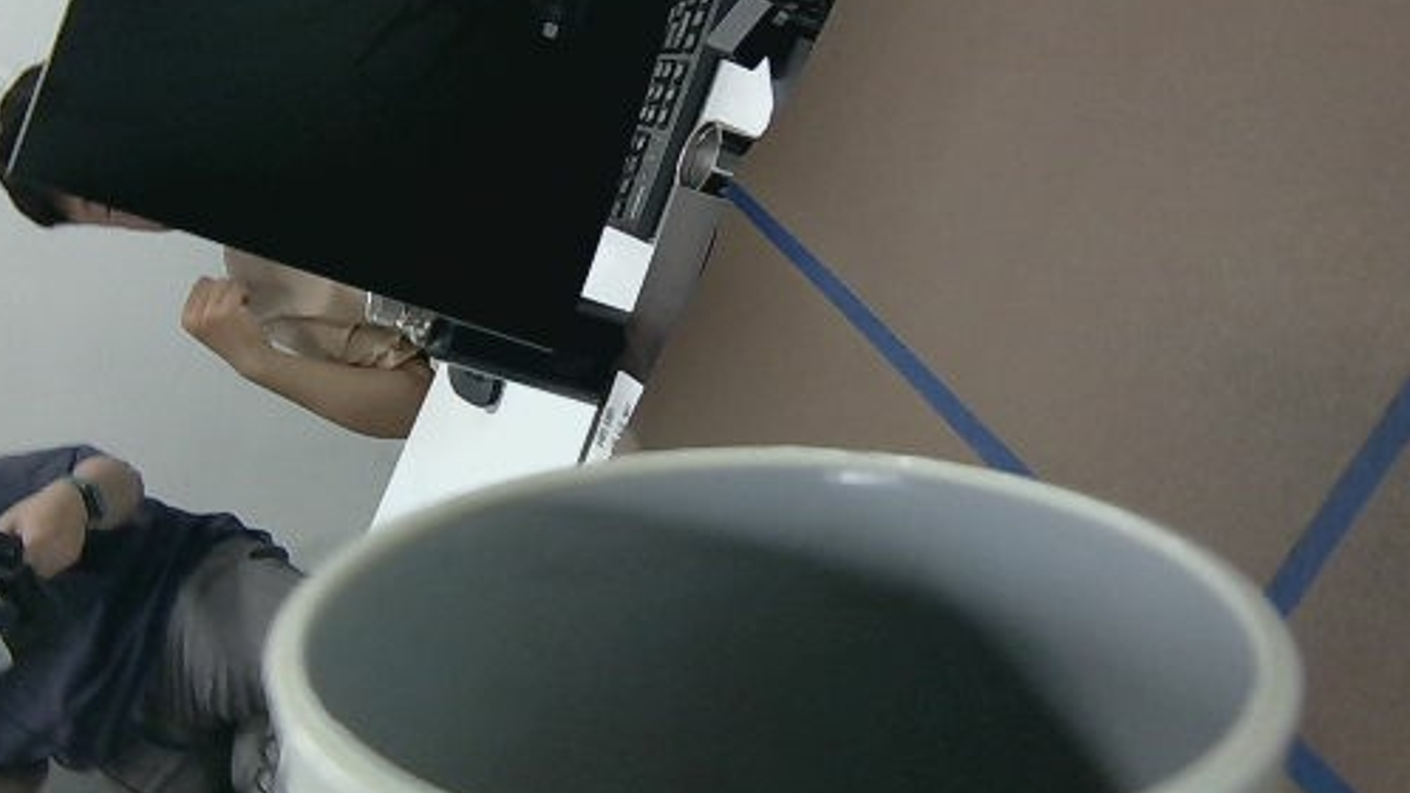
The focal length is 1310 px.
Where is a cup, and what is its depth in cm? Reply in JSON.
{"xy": [689, 715], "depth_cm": 14.9}
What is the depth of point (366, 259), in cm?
73.2
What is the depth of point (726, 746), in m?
0.15
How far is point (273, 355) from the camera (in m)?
1.63
